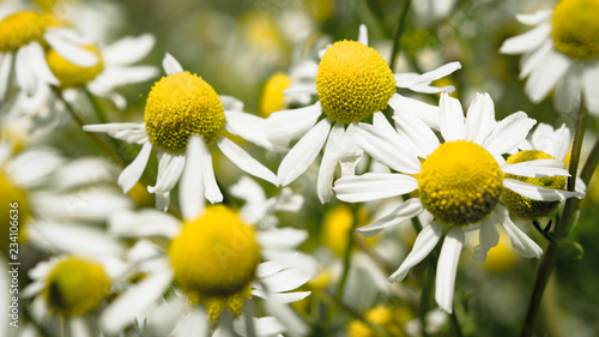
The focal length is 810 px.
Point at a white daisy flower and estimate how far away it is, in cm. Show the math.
Location: (452, 182)
Edge pixels: (337, 194), (567, 173)
Size in the image = √((567 − 337)² + (194 − 173)²) = 231 px
Real size ≈ 2.3 cm
Distance = focal length × real size ÷ size in the image = 810 × 2.3 ÷ 231 = 8.1 cm
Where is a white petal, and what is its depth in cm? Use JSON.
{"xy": [448, 269], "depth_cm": 8.0}
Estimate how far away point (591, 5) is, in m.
0.10
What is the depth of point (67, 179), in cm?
9.4
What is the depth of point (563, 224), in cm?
8.4
